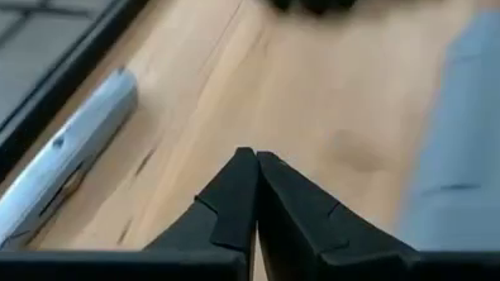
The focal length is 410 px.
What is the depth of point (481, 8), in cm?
30.4
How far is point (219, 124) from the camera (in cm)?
26.9
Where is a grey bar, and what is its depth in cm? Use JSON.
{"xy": [60, 166], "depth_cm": 24.5}
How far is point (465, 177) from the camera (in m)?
0.212
